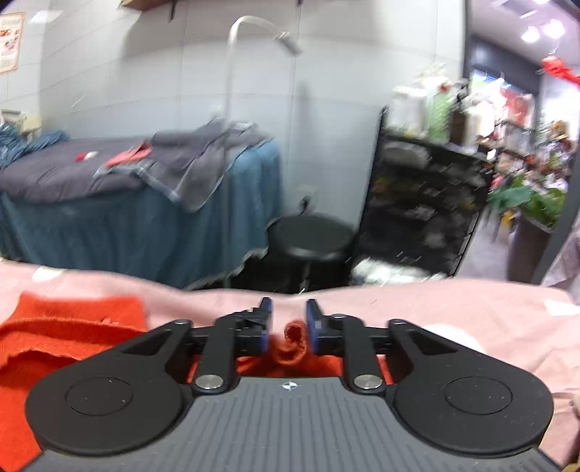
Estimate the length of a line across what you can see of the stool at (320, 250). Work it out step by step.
Actual size ≈ 21.8 cm
Edge pixels: (282, 255), (351, 247)
Apparent size = √((351 - 282)² + (255 - 247)²) = 69 px
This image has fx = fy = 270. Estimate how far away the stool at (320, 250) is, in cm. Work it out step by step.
Distance = focal length · actual size / apparent size = 270 · 21.8 / 69 = 85.3 cm
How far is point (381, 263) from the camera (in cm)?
82.6
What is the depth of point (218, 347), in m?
0.073
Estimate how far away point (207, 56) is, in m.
1.073
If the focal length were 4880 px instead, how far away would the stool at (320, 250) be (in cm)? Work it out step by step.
Distance = focal length · actual size / apparent size = 4880 · 21.8 / 69 = 1541.8 cm
